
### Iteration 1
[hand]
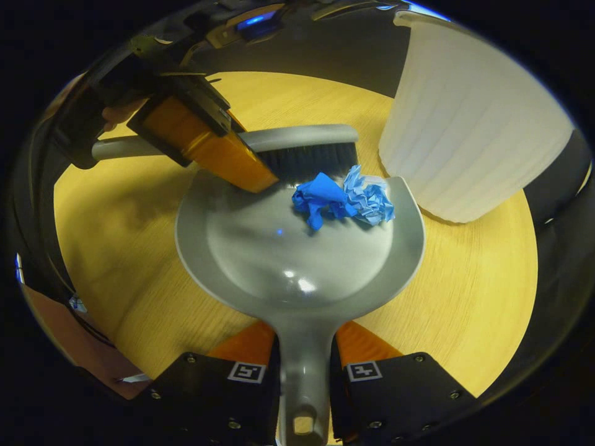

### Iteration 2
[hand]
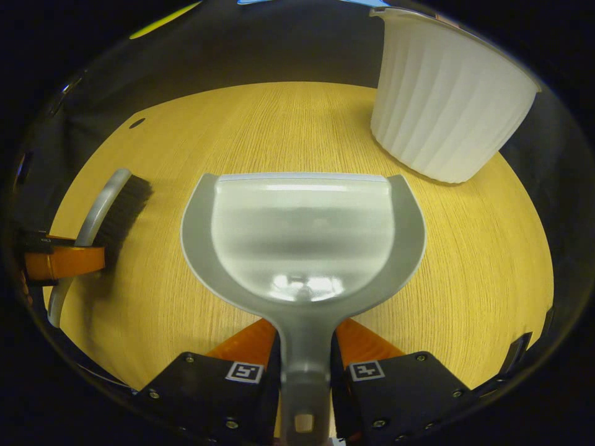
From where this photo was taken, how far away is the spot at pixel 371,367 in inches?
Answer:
2.4 inches
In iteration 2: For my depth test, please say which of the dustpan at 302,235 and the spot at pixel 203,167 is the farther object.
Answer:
the spot at pixel 203,167
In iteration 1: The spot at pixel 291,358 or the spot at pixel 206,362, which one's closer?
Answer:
the spot at pixel 206,362
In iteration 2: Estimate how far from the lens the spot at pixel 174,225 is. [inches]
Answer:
7.7 inches
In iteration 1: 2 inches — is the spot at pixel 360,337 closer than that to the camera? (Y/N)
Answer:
N
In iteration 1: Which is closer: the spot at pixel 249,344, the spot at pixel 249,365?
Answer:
the spot at pixel 249,365
